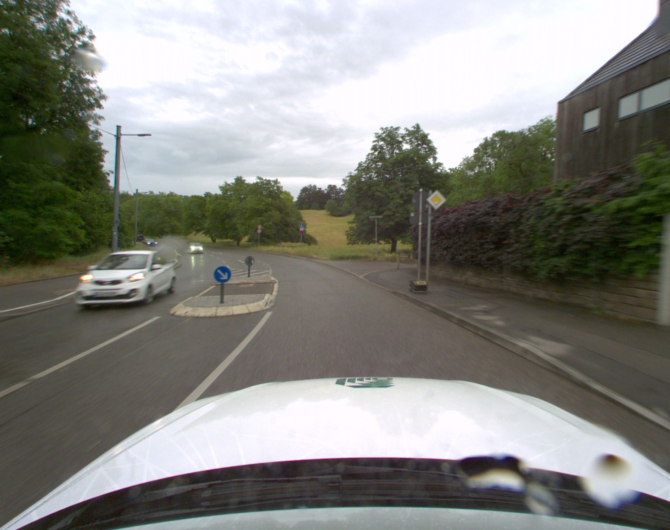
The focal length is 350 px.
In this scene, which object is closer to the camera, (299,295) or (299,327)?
(299,327)

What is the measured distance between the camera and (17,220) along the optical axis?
784 inches

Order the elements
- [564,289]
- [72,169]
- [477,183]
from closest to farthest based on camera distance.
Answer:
[564,289], [72,169], [477,183]

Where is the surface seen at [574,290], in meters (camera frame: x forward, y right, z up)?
(7.28, 5.23, -0.55)

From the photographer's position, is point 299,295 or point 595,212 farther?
point 299,295

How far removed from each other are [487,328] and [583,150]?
41.6 feet

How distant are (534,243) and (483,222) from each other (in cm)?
273

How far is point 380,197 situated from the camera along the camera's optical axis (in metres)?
31.6

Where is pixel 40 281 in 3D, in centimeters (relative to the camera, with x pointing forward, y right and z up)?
(1439, -1124, -56)

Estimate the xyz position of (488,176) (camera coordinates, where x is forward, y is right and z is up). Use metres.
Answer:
(60.29, 27.74, 15.76)

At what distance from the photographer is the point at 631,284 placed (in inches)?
236

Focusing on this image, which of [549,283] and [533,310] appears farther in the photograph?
[549,283]

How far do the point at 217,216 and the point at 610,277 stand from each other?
7100 cm

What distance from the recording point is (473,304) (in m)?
7.76

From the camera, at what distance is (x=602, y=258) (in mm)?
6468

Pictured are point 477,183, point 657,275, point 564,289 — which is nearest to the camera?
point 657,275

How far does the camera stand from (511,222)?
905 cm

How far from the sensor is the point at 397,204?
31006 millimetres

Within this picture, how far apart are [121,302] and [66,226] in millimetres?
15685

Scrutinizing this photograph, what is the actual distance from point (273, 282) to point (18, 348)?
8689 mm

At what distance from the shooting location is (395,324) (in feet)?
22.0

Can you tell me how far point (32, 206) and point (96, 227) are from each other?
11.4 meters

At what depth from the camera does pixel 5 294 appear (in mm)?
11027
